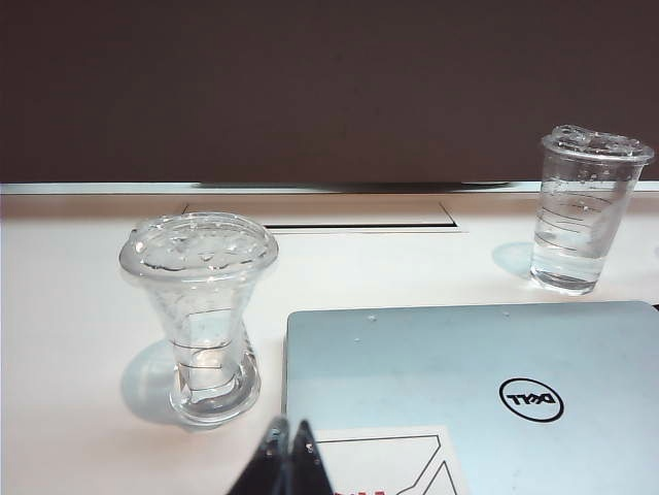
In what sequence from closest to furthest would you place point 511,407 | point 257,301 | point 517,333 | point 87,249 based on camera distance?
point 511,407 < point 517,333 < point 257,301 < point 87,249

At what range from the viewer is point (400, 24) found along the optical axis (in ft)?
2.11

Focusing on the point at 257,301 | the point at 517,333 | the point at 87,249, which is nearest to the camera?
the point at 517,333

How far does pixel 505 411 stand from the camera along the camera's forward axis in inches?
12.37

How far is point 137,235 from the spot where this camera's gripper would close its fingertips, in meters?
0.22

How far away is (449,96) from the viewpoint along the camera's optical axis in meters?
0.69

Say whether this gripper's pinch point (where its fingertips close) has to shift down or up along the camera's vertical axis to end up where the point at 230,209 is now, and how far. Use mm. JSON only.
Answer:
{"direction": "up", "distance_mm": 95}

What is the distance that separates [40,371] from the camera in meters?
0.36

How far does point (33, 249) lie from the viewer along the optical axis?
1.823ft

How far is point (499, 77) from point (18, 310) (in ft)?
2.18

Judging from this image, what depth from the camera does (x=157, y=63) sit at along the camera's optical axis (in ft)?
2.12

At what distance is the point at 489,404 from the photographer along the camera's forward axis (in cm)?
31.9

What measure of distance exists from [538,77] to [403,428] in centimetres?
58.8

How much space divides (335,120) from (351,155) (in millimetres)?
60

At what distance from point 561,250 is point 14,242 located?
625mm

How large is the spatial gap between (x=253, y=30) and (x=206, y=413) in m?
0.51

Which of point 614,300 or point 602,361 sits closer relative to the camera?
point 602,361

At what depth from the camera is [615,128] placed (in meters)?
0.73

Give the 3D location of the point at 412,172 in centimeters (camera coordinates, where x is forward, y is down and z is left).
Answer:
(74.8, -12.2, -11.9)

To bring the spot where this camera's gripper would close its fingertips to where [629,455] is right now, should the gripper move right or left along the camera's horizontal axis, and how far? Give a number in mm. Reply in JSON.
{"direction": "right", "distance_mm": 186}

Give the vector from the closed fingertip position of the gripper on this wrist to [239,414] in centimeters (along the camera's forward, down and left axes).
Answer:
(23.2, 7.7, 6.0)

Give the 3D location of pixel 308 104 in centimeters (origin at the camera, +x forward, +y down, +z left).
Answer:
(68.7, -21.1, 4.4)

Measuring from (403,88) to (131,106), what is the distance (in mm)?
392

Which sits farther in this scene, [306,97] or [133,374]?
[306,97]

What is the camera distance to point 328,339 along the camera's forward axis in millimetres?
381

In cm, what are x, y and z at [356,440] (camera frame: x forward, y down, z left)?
(29.0, 11.9, -1.1)

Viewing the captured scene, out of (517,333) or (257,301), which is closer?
(517,333)
